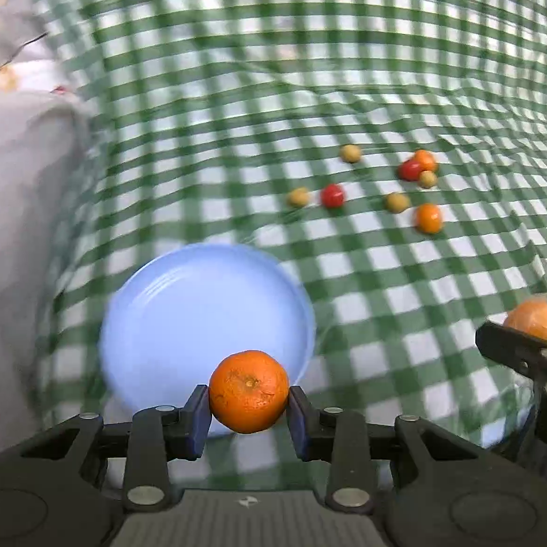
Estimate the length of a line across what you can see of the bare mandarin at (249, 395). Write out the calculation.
Actual size ≈ 3.5 cm
Edges: (249, 350), (249, 433)
Size in pixels = 433 - 350 = 83 px
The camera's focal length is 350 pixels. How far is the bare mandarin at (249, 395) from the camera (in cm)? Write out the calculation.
Depth = focal length · actual size / size in pixels = 350 · 3.5 / 83 = 14.8 cm
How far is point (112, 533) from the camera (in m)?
0.047
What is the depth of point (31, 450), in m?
0.071
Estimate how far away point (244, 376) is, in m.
0.140
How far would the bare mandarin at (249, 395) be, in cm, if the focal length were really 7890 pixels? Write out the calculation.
Depth = focal length · actual size / size in pixels = 7890 · 3.5 / 83 = 332.7 cm
